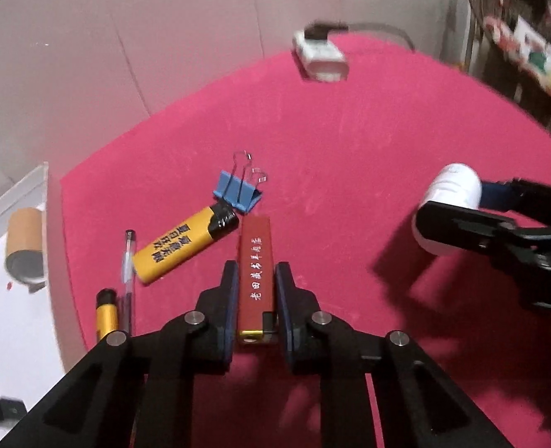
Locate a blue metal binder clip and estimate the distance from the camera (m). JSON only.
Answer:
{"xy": [235, 190], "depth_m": 0.178}

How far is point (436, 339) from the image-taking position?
12.6 centimetres

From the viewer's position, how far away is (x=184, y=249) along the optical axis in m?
0.16

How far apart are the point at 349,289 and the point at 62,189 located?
0.982ft

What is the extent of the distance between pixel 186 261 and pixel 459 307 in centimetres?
19.0

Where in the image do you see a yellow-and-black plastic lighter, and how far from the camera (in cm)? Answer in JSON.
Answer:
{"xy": [184, 249], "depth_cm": 15.7}

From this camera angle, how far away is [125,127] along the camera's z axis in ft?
0.83

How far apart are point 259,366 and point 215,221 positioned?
0.315ft

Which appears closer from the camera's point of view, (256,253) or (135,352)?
(135,352)

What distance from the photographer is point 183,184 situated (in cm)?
20.2

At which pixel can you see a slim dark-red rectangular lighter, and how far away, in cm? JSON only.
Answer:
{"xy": [254, 269], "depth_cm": 12.7}

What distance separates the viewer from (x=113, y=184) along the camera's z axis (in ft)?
0.68

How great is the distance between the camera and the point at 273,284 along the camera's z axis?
0.396ft

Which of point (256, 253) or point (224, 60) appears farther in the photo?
point (224, 60)

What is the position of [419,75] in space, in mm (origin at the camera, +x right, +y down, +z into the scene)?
(220, -213, 288)

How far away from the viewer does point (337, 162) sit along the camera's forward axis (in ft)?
0.67

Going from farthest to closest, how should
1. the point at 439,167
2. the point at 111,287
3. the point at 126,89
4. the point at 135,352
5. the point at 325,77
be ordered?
the point at 325,77 > the point at 126,89 > the point at 439,167 > the point at 111,287 > the point at 135,352

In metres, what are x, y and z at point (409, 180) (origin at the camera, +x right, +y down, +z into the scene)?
(0.112, -0.034, 0.190)

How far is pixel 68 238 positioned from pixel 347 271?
23.3cm

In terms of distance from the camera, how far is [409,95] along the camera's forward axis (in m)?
0.26
